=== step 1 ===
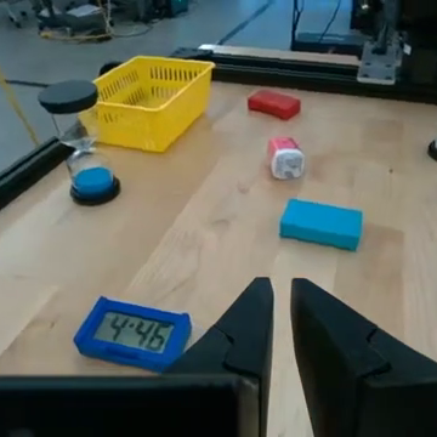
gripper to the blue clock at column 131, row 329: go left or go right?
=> left
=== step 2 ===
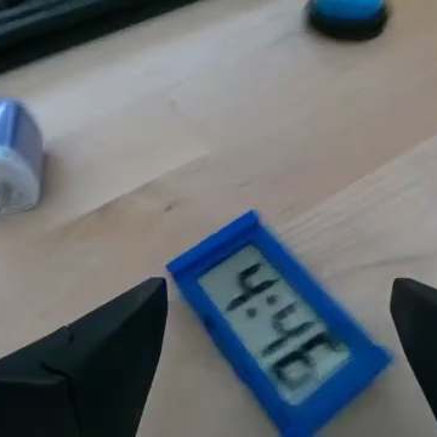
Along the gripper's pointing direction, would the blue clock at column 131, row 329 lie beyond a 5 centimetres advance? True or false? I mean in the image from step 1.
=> true
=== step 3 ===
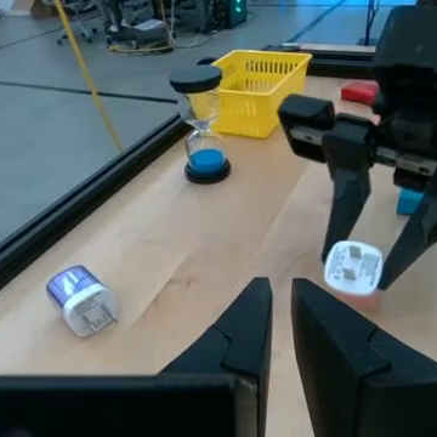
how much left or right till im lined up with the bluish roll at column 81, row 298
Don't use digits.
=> eleven centimetres left
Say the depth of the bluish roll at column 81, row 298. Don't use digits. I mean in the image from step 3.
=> twenty-three centimetres
